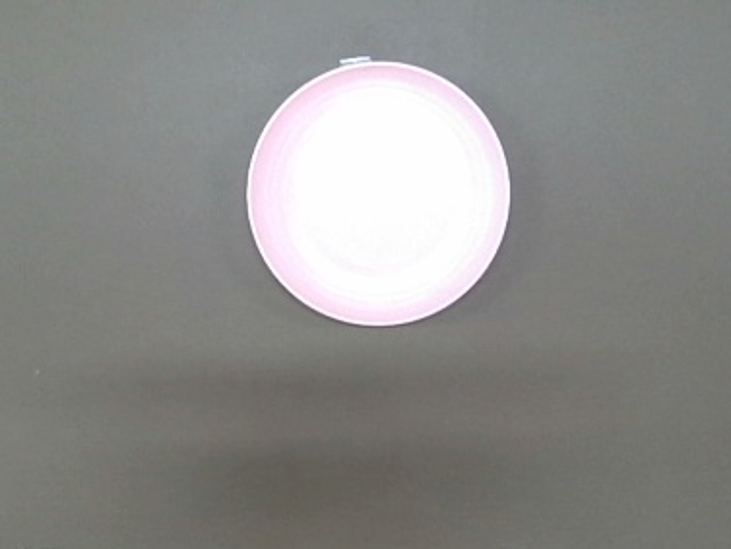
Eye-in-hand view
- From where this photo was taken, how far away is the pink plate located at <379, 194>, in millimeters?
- About 586 millimeters.
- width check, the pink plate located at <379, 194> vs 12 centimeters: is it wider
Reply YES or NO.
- YES
